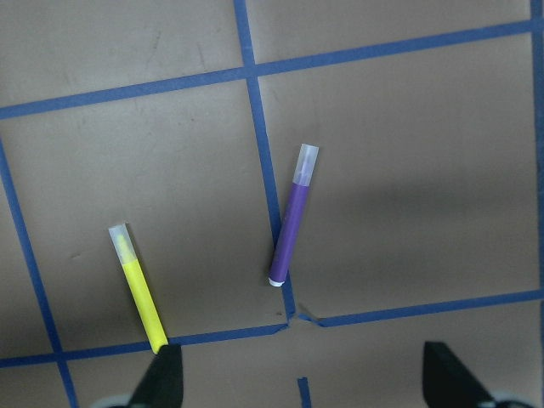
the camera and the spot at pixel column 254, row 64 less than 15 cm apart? no
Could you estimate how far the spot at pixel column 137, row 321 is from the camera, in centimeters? It's 38.6 cm away.
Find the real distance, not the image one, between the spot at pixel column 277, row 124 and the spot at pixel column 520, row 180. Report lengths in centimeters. Best guess: 22.2 cm.
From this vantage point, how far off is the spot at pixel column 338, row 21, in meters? Somewhere near 0.327 m.
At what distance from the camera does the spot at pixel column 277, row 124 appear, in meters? Roughly 0.346 m.
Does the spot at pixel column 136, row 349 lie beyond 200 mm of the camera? yes
